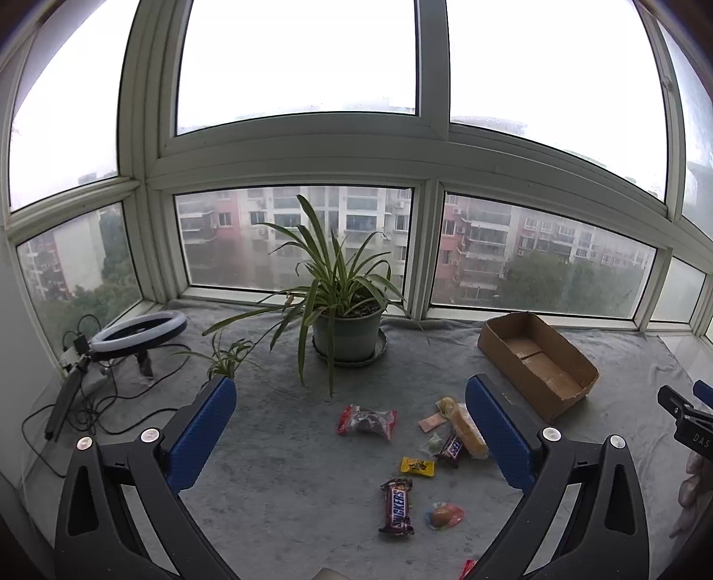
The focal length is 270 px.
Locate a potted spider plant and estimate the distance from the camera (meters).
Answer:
[348,330], 0.464 meters

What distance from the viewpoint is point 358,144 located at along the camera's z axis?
46.3 cm

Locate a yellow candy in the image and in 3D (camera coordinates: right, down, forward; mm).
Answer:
[417,466], at (90, 232, 316)

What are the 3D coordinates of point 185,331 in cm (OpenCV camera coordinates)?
(-40.6, 8.5, 57.8)

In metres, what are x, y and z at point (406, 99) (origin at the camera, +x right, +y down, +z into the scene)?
(0.109, -0.394, 0.437)

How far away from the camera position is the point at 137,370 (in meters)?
0.437

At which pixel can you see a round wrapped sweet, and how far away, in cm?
[443, 515], 24.2 cm

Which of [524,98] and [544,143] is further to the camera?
[544,143]

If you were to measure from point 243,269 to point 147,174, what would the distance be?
1.298 ft

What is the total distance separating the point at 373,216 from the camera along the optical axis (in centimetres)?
59.2

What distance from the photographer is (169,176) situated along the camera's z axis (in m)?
0.529

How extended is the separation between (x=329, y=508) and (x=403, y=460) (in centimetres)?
12.2

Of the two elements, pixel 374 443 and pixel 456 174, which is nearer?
pixel 374 443

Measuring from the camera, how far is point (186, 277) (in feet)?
2.408

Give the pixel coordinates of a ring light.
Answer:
(137, 332)

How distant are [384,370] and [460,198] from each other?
40.0 cm

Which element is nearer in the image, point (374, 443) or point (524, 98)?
point (374, 443)

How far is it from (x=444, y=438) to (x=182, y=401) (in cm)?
44.8

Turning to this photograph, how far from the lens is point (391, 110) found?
453 millimetres

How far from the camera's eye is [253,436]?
0.361 m

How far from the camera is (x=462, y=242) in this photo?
23.31 inches

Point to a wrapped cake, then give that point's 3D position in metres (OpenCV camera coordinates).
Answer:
(468,429), at (0.163, 0.186, 0.327)

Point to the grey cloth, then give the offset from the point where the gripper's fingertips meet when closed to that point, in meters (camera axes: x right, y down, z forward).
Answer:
[285,473], offset (-0.089, 0.205, 0.179)
